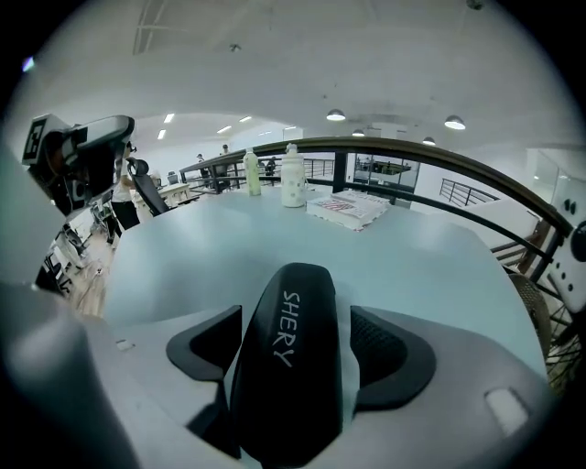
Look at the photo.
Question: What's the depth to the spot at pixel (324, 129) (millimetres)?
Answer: 4921 millimetres.

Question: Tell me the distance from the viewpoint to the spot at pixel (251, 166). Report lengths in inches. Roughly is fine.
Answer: 22 inches.

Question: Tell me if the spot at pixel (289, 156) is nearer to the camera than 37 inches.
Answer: Yes.

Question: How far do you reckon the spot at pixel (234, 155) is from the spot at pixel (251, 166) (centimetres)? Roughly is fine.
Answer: 70 centimetres.

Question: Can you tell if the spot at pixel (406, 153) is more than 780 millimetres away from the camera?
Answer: No.

